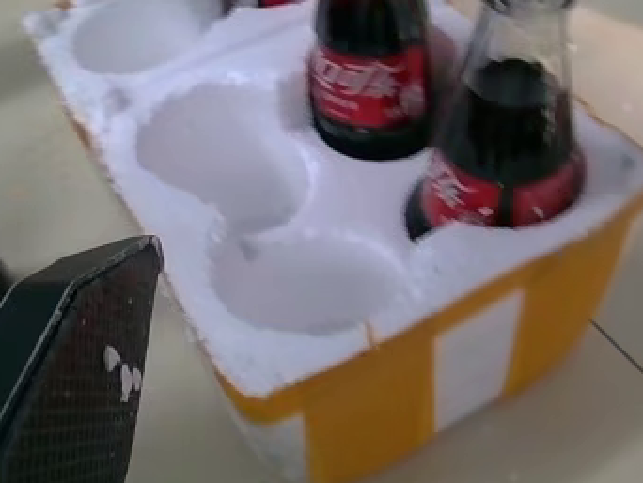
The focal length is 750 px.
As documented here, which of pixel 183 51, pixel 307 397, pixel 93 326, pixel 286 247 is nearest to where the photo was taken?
pixel 93 326

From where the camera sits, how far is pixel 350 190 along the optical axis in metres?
0.32

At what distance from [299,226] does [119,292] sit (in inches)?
8.57

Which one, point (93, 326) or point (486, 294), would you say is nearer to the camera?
point (93, 326)

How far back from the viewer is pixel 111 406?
0.08 meters

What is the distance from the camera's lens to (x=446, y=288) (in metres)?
0.24

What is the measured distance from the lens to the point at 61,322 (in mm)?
70

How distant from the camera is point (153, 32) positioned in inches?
14.75

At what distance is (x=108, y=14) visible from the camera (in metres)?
0.37

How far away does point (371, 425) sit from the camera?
0.26 metres

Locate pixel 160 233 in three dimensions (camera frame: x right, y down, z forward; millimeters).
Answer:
(-58, -3, 267)

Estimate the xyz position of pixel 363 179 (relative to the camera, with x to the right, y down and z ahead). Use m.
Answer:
(0.018, -0.027, 0.319)

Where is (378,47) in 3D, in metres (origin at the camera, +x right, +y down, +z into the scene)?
(0.023, -0.077, 0.294)

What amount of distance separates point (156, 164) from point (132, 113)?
0.03 m

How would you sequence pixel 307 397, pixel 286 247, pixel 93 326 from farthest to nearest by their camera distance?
1. pixel 286 247
2. pixel 307 397
3. pixel 93 326

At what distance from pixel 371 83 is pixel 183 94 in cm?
8.4

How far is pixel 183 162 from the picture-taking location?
0.31 metres

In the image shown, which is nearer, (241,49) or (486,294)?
(486,294)

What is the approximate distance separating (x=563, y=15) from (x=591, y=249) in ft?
0.28

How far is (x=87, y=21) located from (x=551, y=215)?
24.7 cm

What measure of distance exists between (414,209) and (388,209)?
0.01 meters

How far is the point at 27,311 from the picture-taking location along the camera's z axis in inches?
2.84
